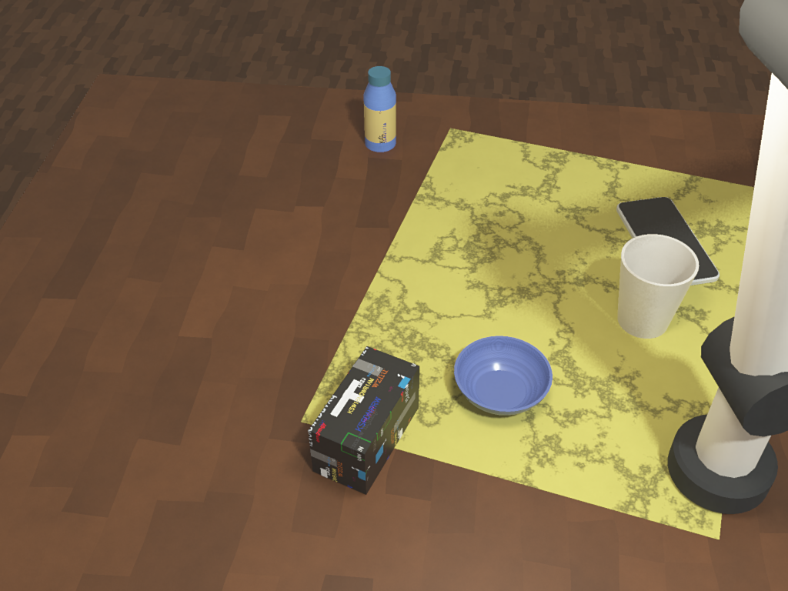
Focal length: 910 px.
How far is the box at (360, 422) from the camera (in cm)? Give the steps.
True span ≈ 13.7 cm
Edges: (328, 477), (400, 358)
Apparent span = √((400 - 328)² + (477 - 358)²) = 139 px
Distance from the camera = focal length · true span / apparent span = 910 · 13.7 / 139 = 89.7 cm
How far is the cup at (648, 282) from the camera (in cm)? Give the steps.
True span ≈ 11.4 cm
Edges: (625, 329), (670, 238)
Apparent span = √((670 - 625)² + (329 - 238)²) = 102 px
Distance from the camera = focal length · true span / apparent span = 910 · 11.4 / 102 = 101.7 cm
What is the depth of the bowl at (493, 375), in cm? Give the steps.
True span ≈ 10.2 cm
Edges: (455, 375), (552, 375)
Apparent span = 552 - 455 = 97 px
Distance from the camera = focal length · true span / apparent span = 910 · 10.2 / 97 = 95.7 cm
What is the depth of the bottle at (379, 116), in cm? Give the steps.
True span ≈ 12.0 cm
Edges: (379, 66), (379, 151)
Apparent span = 151 - 66 = 85 px
Distance from the camera = focal length · true span / apparent span = 910 · 12.0 / 85 = 128.5 cm
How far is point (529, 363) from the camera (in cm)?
97.9
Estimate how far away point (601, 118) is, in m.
1.332
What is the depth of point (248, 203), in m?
1.195
